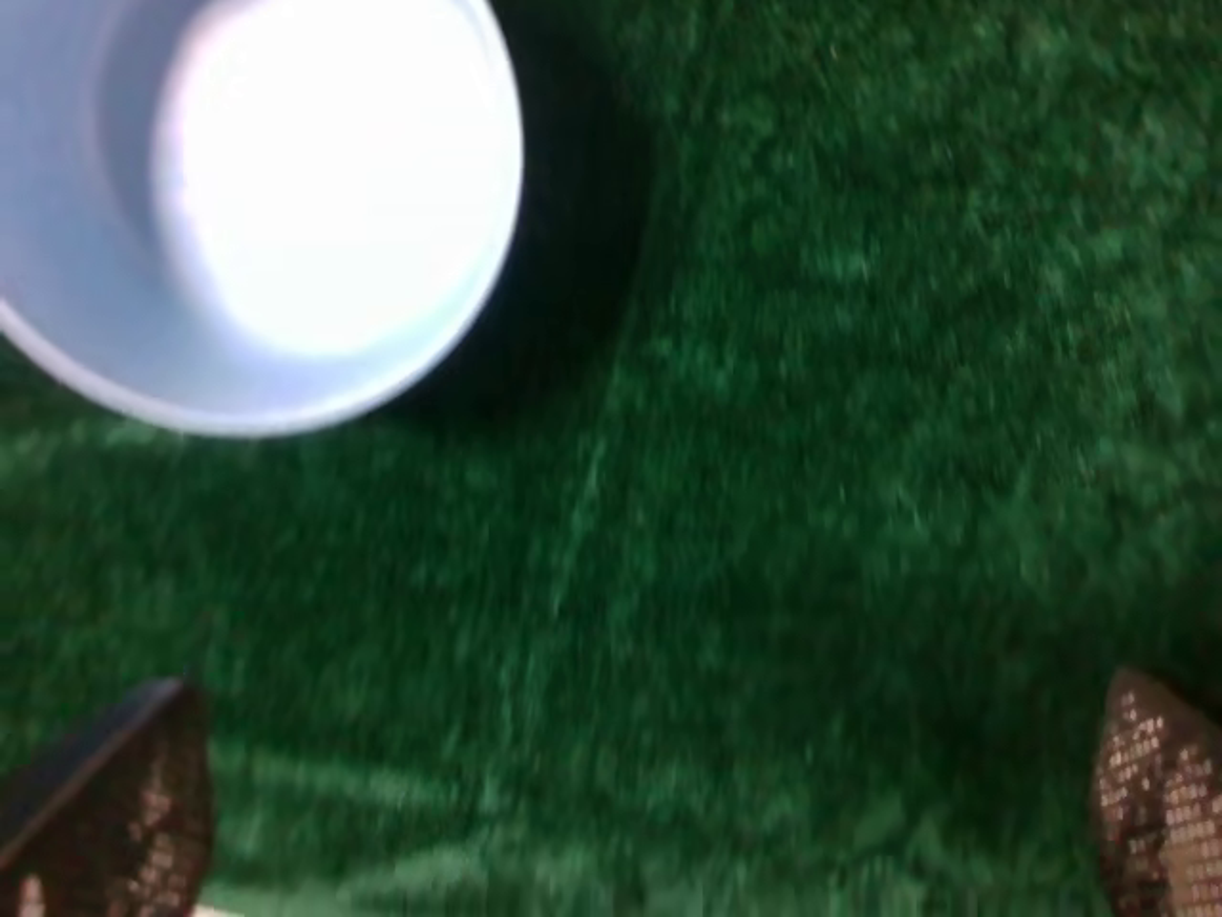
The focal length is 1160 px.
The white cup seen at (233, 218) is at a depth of 27.8 cm.
